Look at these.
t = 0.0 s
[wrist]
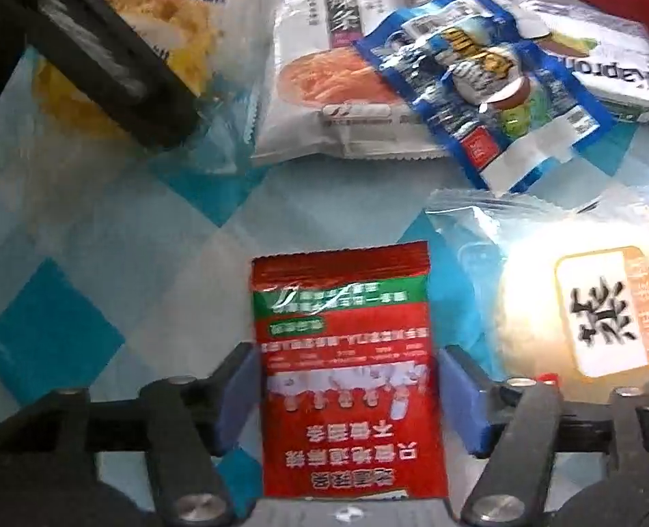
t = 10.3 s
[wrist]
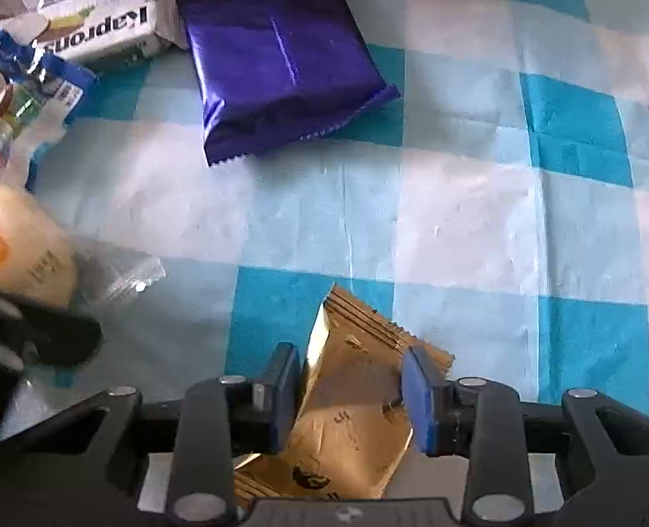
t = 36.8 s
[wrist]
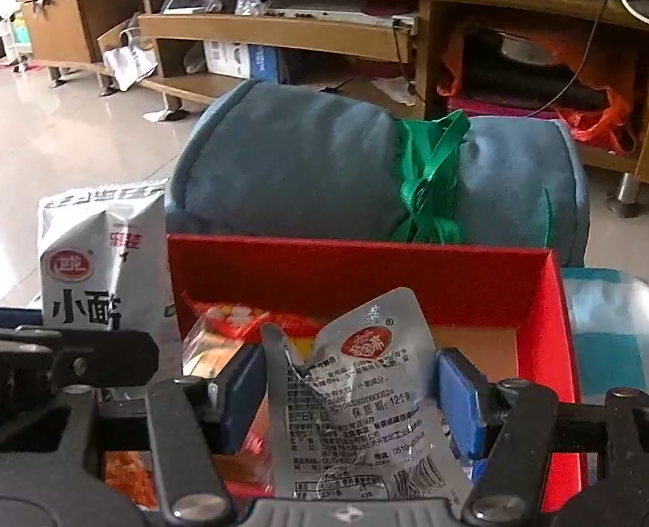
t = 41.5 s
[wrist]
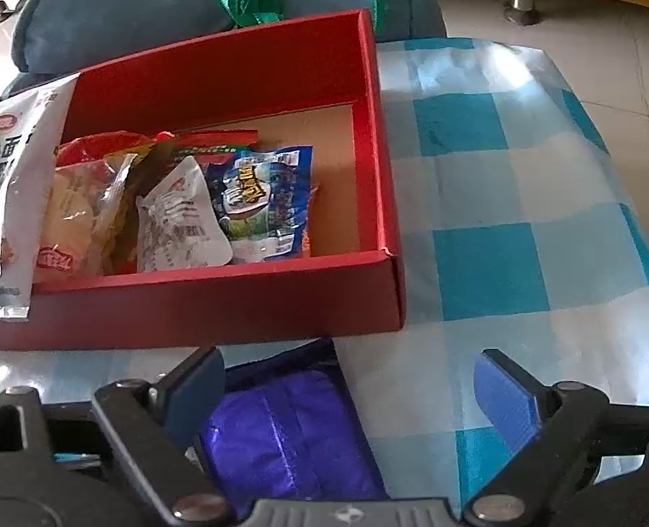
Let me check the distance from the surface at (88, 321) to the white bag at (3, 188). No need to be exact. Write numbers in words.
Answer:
eight centimetres
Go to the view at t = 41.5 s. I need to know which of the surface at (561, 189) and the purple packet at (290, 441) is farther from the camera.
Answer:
the surface at (561, 189)
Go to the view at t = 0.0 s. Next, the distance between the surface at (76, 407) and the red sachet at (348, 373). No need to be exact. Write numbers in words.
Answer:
eight centimetres
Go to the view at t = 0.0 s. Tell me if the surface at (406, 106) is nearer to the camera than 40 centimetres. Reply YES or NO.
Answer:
YES
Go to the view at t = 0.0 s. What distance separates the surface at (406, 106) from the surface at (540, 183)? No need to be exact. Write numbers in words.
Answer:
six centimetres
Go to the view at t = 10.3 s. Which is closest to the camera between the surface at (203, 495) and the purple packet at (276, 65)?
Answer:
the surface at (203, 495)
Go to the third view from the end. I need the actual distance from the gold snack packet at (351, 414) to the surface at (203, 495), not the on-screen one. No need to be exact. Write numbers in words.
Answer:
eight centimetres
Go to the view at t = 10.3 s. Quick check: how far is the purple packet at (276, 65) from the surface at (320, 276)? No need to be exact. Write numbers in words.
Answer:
nine centimetres
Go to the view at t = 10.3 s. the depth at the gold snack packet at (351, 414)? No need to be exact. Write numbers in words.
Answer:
thirteen centimetres
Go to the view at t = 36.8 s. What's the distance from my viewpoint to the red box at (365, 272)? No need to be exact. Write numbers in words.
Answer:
thirty-five centimetres
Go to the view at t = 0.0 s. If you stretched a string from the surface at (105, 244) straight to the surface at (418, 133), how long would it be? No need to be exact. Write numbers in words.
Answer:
thirteen centimetres
